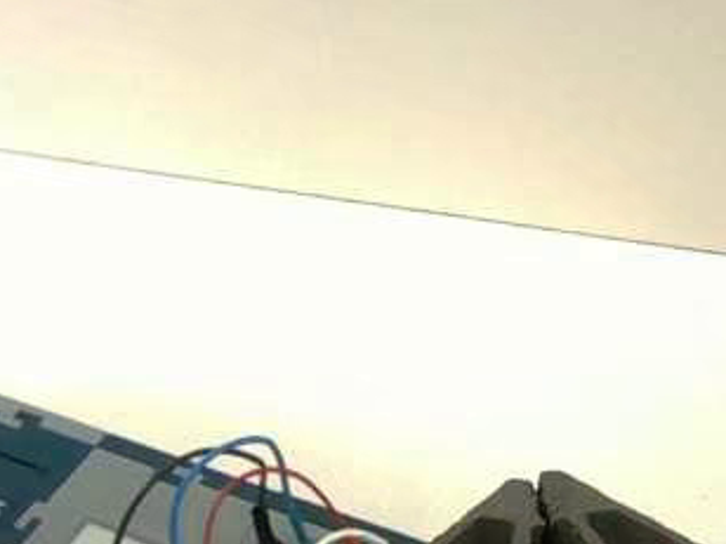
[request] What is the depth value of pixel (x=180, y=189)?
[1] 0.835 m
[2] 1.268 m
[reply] 1
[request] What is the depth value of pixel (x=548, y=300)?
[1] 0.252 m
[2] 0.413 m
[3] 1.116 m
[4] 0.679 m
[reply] 4
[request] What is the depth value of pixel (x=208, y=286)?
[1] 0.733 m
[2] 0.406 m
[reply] 1
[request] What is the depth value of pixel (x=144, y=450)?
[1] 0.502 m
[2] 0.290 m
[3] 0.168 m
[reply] 1
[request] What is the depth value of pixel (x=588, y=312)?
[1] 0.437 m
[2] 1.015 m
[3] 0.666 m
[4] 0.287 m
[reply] 3
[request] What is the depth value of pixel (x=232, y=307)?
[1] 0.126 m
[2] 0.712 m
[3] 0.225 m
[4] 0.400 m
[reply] 2
